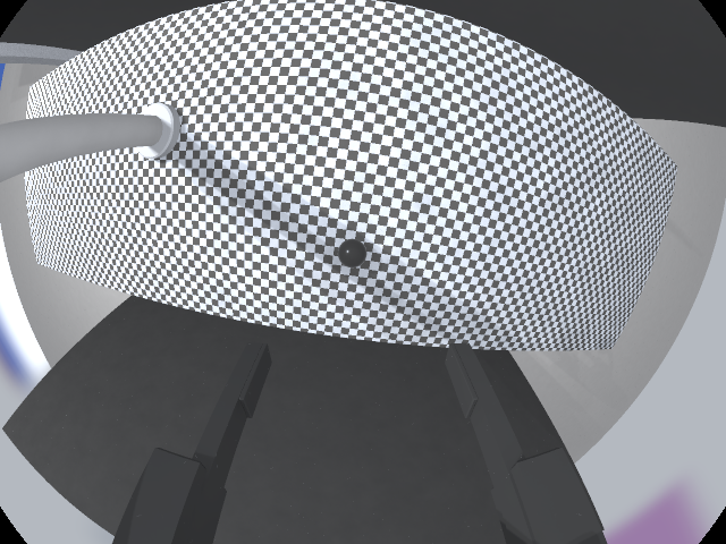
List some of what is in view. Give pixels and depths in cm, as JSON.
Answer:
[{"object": "ball", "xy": [352, 253], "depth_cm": 34.7}]

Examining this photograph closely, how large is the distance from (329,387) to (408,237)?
0.577 m

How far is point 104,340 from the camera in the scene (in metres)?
0.642

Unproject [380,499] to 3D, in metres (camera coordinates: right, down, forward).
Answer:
(0.040, 0.511, 0.452)

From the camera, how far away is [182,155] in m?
0.318

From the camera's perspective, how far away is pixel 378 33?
25.9 centimetres

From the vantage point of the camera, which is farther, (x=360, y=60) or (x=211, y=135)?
(x=211, y=135)

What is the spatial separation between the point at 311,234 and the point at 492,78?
1.152 ft

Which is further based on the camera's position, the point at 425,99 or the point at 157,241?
the point at 157,241

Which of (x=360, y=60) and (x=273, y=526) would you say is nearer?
(x=360, y=60)

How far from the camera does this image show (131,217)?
35.1 cm

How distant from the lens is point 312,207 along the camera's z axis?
36.0 cm

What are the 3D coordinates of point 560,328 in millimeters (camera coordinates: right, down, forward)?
(423, 120, 459)

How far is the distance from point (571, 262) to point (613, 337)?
1.169 feet

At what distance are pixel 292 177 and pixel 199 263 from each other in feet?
0.709

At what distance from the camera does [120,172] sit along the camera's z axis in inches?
12.47

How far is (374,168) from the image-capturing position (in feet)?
1.113

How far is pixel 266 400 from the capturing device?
0.664 m
